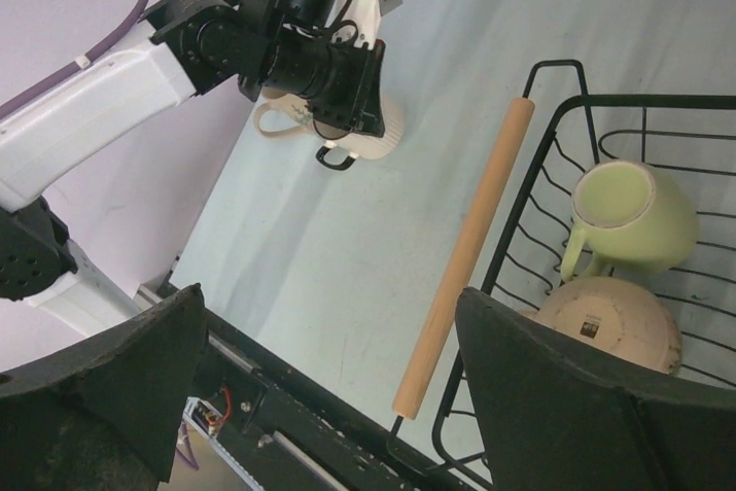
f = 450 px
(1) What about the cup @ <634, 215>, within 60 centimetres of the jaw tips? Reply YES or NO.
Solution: YES
